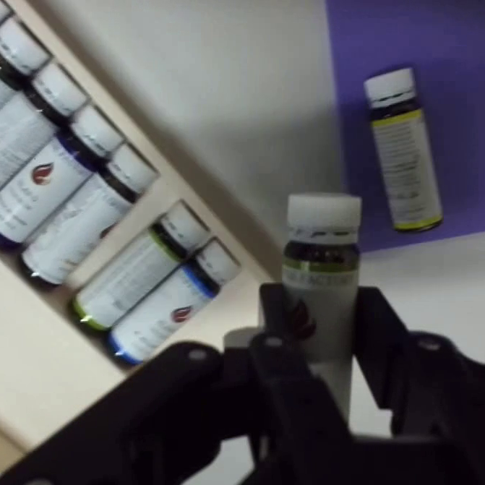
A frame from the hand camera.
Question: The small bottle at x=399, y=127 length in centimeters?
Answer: 7.8 centimetres

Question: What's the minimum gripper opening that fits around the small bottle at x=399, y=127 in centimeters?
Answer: 2.4 centimetres

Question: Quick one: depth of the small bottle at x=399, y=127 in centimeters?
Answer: 25.1 centimetres

